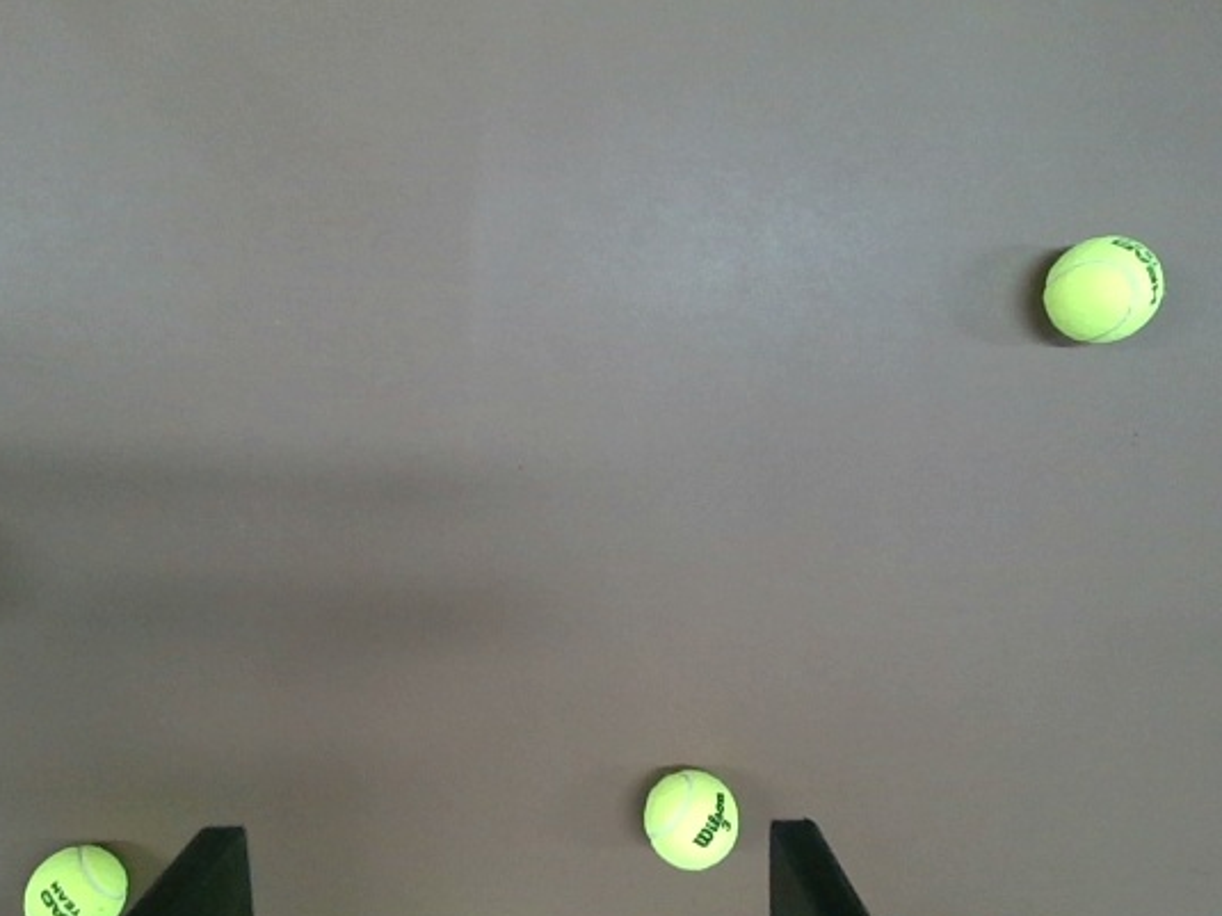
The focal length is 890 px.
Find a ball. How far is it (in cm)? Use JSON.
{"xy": [1104, 286], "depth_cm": 54.9}
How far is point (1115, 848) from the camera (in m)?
0.68
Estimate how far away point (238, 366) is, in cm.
61.4
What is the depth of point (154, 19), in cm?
56.9
